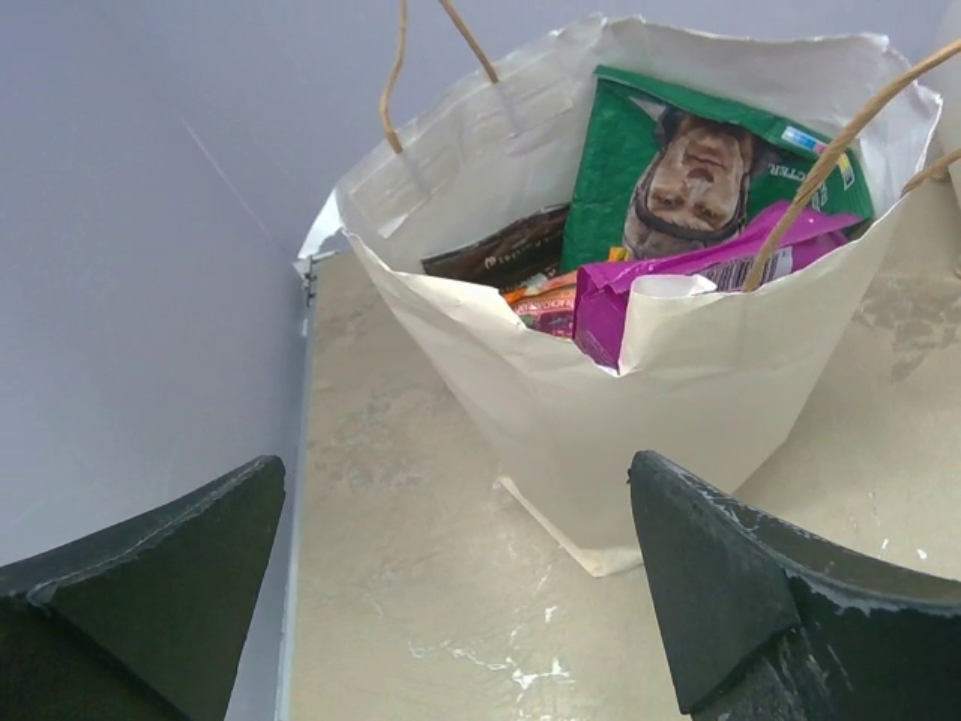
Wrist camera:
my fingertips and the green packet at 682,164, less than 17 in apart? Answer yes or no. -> Yes.
